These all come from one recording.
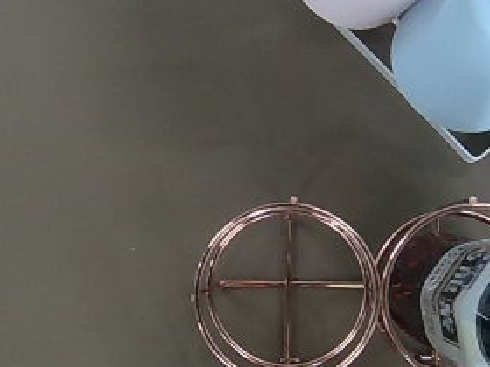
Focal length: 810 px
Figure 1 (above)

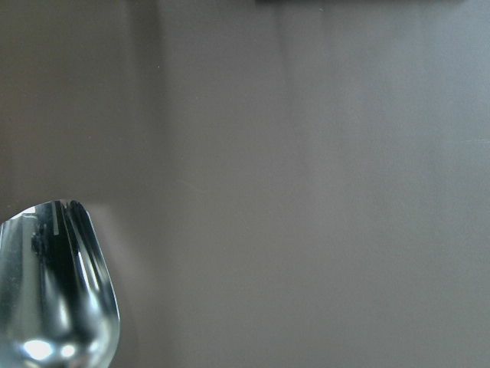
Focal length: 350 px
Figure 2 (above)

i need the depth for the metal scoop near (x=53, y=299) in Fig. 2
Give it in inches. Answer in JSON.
{"answer_in": 10.8}

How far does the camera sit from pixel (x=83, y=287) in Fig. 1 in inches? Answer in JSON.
{"answer_in": 19.7}

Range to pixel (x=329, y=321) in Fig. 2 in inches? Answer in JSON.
{"answer_in": 12.3}

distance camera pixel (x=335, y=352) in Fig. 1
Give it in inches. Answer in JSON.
{"answer_in": 17.4}

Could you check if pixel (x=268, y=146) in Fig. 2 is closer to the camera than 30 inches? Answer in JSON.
{"answer": true}

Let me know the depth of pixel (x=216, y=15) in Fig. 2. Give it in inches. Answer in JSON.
{"answer_in": 11.8}

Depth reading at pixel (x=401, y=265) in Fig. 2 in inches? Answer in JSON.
{"answer_in": 12.3}

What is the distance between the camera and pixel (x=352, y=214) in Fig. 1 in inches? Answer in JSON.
{"answer_in": 19.5}

